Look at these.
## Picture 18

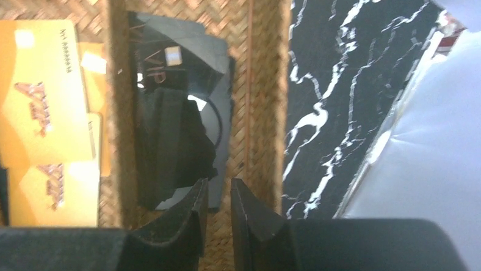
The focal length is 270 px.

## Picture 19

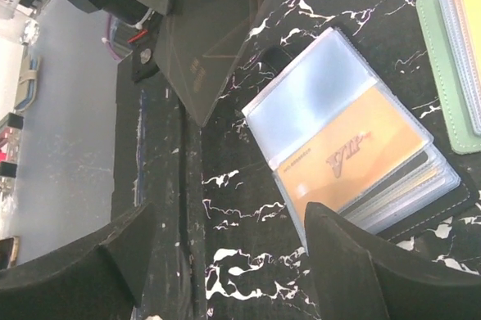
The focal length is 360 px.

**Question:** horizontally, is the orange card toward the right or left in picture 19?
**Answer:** right

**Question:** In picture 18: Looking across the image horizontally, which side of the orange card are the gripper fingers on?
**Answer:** right

